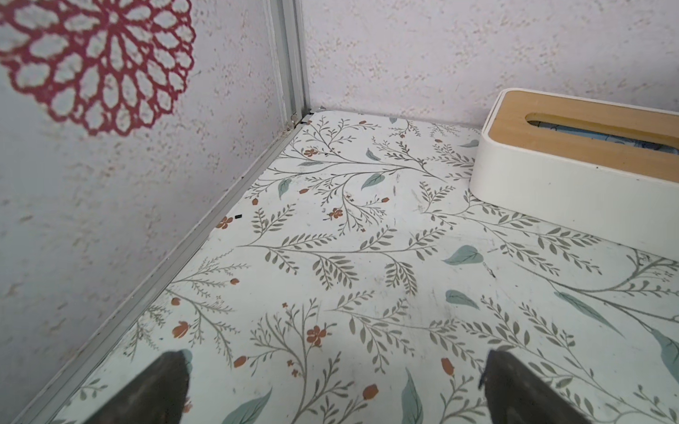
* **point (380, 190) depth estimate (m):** 0.330
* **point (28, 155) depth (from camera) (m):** 0.212
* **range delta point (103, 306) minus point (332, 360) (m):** 0.077
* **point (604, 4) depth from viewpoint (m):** 0.326
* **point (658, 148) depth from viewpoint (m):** 0.263
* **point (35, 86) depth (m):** 0.206
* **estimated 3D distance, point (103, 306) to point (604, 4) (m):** 0.569
